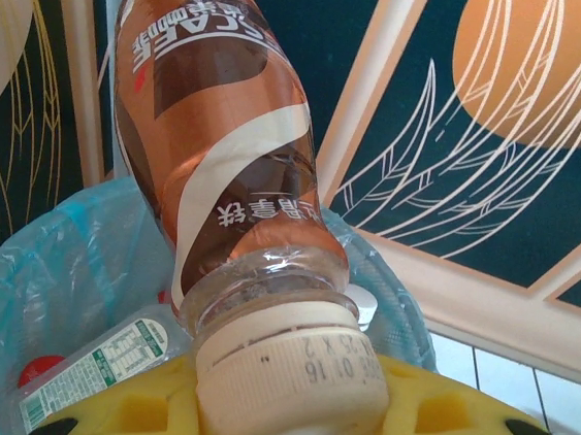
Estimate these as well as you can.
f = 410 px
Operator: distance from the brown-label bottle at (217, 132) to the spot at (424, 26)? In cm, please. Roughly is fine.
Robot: 37cm
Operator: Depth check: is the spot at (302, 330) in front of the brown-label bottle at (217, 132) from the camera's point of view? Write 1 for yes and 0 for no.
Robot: 1
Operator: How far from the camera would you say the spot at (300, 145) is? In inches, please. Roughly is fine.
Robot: 4in
